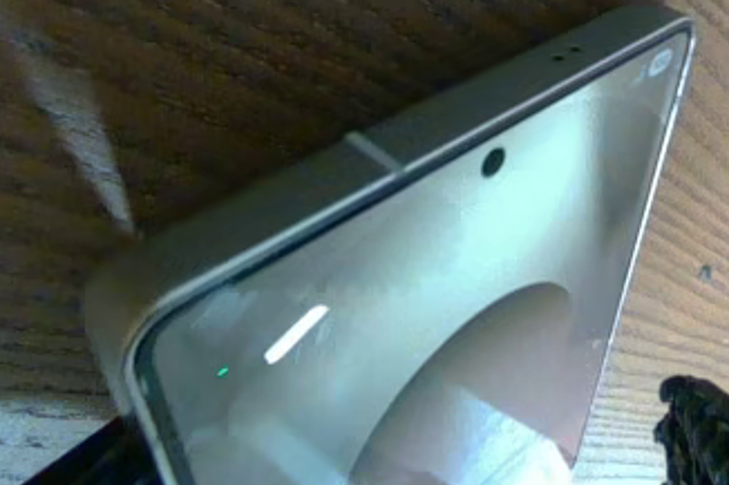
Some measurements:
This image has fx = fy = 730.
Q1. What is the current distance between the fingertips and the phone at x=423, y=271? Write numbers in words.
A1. One inch.

